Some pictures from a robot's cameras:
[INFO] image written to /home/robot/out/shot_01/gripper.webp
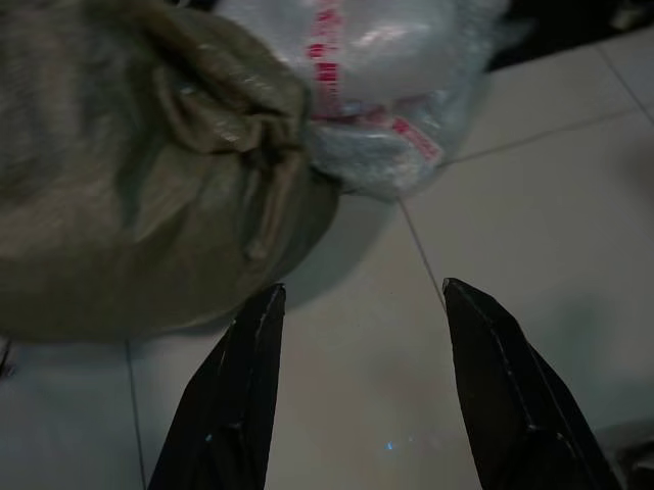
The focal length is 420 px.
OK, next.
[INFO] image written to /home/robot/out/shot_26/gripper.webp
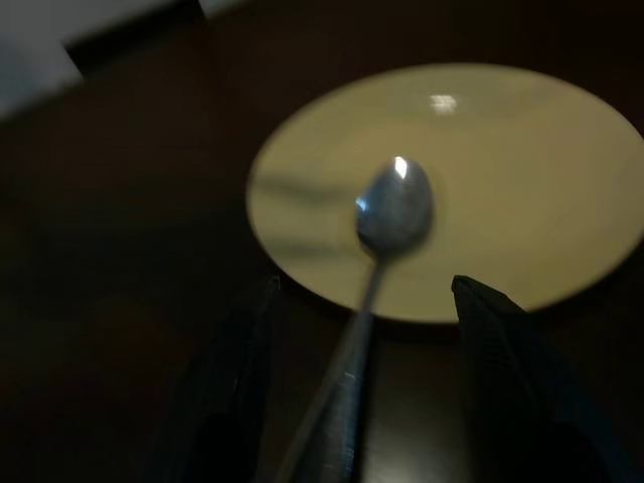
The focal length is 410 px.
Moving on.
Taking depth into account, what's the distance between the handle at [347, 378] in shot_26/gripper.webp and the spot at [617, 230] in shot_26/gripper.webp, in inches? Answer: 4.9
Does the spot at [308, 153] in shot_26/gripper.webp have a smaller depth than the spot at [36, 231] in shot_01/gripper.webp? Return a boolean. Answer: True
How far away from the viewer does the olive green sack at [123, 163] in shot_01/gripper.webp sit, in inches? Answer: 16.1
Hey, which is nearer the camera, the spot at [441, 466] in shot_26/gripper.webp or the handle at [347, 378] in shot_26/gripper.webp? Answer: spot at [441, 466] in shot_26/gripper.webp
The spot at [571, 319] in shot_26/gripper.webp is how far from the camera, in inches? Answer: 5.9
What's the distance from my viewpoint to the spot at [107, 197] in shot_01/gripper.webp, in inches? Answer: 15.7
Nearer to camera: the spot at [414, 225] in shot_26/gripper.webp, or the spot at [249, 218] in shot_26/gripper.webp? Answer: spot at [414, 225] in shot_26/gripper.webp
